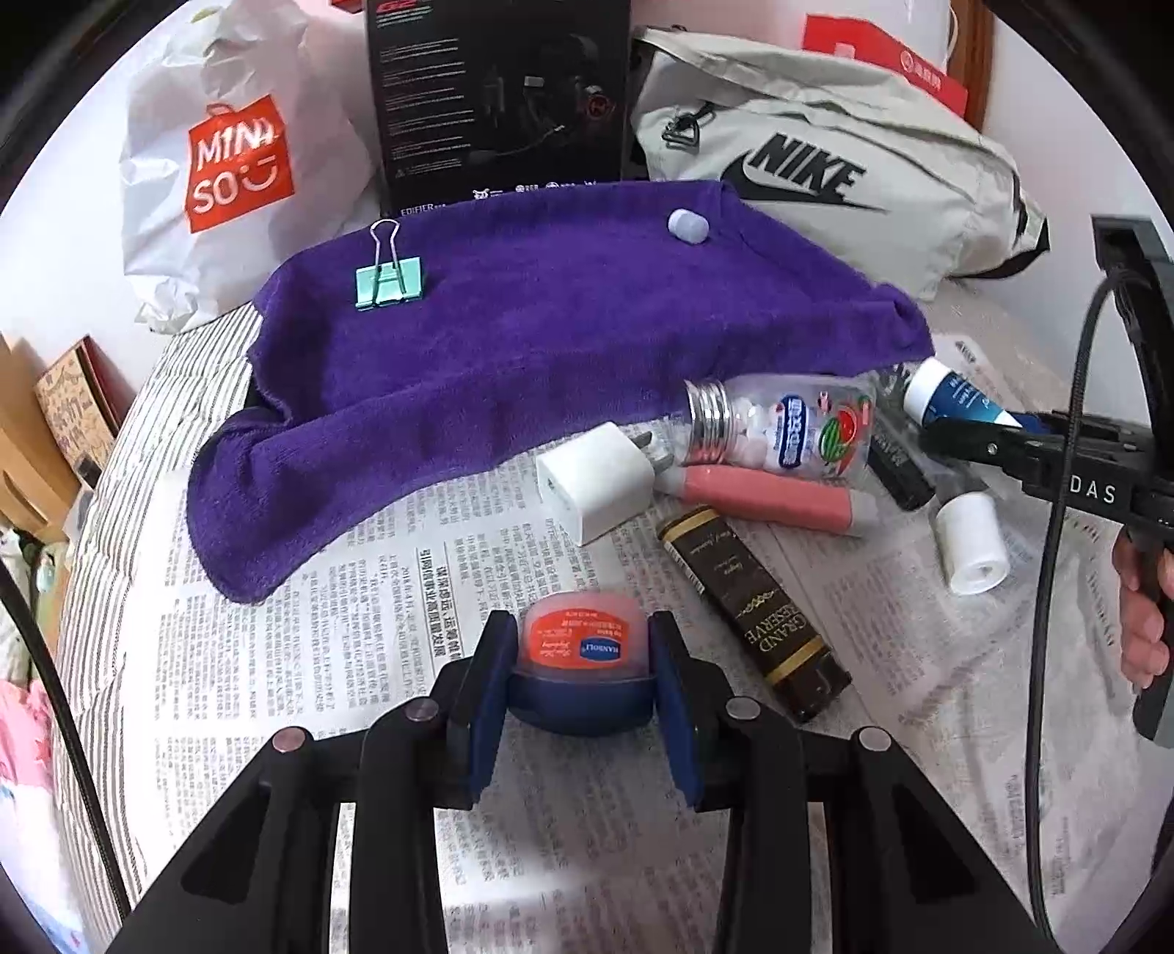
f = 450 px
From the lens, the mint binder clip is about 225 millimeters away.
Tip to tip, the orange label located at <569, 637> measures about 23 millimeters.
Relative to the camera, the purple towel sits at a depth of 220 millimeters.
